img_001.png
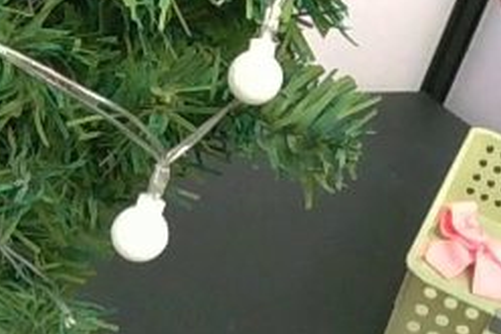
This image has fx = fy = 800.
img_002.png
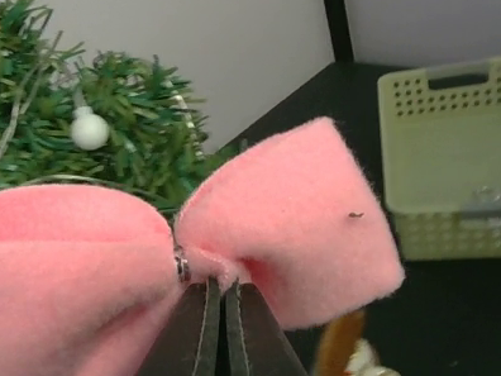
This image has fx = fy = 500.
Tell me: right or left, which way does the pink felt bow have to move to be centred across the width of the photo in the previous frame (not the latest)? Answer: left
